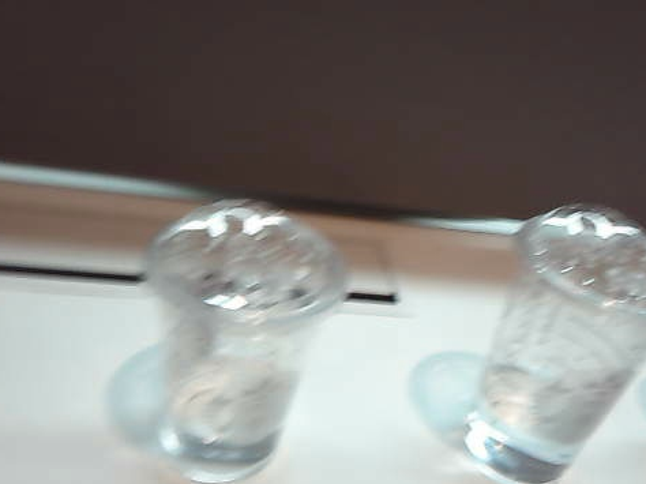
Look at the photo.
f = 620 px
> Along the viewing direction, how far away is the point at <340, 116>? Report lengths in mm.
The depth is 563 millimeters.
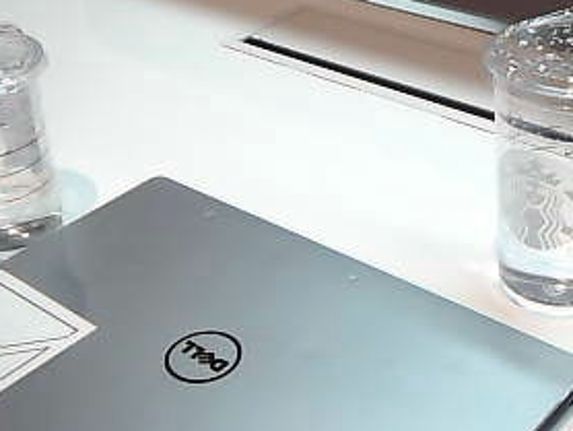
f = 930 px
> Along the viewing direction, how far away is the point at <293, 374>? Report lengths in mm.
The depth is 468 millimeters.
